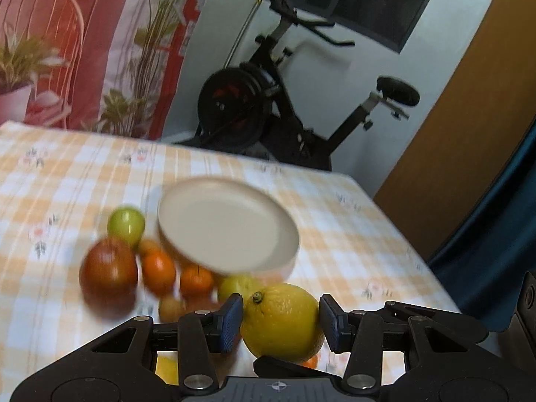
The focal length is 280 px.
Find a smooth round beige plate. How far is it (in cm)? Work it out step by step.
Pixel: (228, 227)
Edges: (162, 196), (294, 258)
Apparent size = sqrt((294 - 162)^2 + (258 - 196)^2) = 146 px
Actual size: about 19.2 cm
Depth = focal length * actual size / apparent size = 280 * 19.2 / 146 = 36.8 cm
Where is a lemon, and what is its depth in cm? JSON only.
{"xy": [280, 326], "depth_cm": 14.4}
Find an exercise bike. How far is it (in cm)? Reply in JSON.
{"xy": [236, 98], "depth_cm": 129.8}
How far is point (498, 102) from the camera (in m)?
0.589
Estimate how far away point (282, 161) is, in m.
1.408
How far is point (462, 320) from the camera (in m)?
0.169
